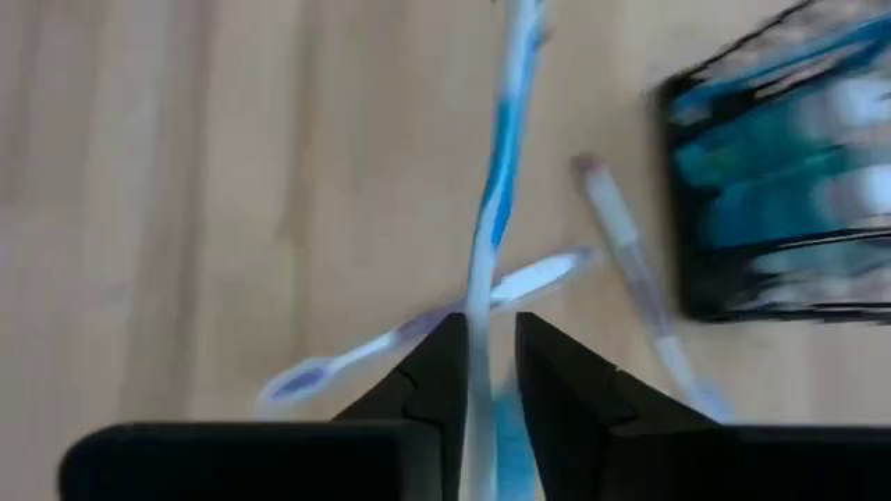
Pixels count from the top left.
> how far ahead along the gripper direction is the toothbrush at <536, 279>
The fingertips would draw level with the toothbrush at <536, 279> after a forward move of 12.7 cm.
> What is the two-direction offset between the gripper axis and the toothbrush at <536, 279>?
To center the toothbrush at <536, 279> on the tool axis, the gripper moves 3.7 cm to the right and 4.3 cm down.
